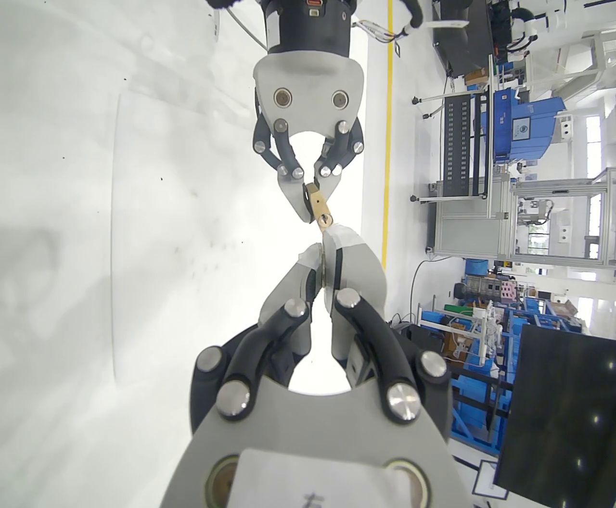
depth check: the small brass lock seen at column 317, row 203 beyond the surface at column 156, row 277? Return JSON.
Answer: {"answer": false}
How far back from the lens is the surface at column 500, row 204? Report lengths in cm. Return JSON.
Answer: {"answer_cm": 249.0}
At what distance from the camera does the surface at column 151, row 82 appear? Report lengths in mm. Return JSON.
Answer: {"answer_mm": 222}
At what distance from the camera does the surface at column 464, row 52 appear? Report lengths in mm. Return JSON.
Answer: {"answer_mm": 3092}
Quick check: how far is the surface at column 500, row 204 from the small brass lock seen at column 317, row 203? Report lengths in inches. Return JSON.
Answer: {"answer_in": 124.9}
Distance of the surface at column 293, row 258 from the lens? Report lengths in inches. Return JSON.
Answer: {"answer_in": 15.0}
